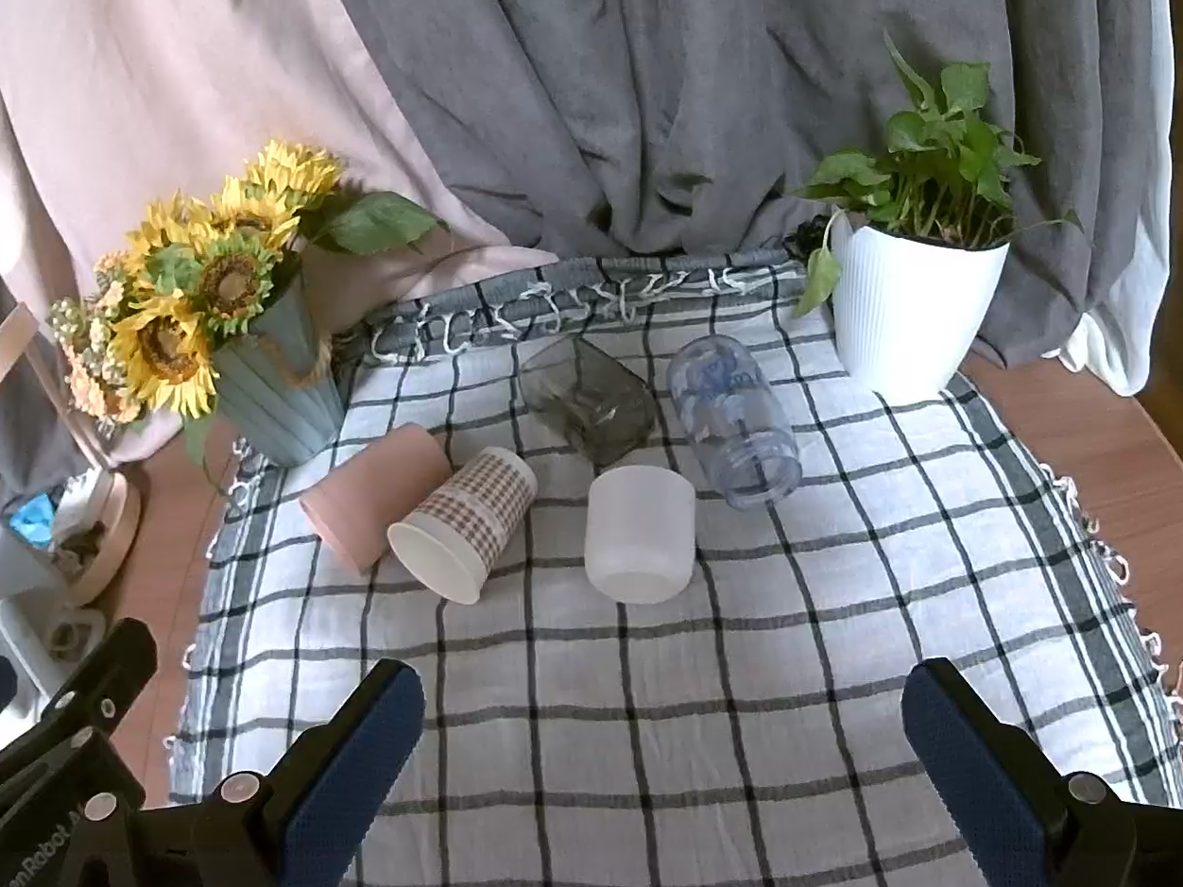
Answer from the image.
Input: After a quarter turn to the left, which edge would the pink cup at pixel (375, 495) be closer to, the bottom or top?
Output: bottom
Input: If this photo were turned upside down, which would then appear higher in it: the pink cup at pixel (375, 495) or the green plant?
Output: the pink cup
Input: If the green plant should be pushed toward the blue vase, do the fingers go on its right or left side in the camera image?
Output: right
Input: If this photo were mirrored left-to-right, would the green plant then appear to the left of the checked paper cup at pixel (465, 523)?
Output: yes
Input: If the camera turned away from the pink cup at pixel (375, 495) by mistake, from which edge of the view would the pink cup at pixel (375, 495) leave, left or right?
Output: left
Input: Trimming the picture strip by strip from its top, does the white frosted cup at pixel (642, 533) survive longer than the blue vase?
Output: yes
